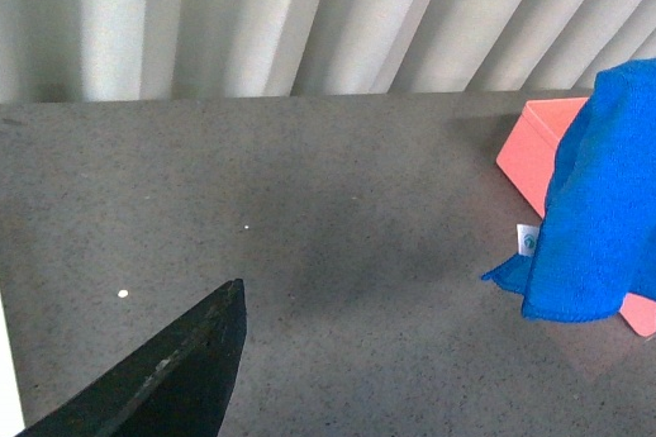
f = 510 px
Relative to the end effector, the towel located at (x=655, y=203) falls on the right.
Projected onto the approach axis, the distance from the fingertips to the towel comes to 20.3 centimetres.
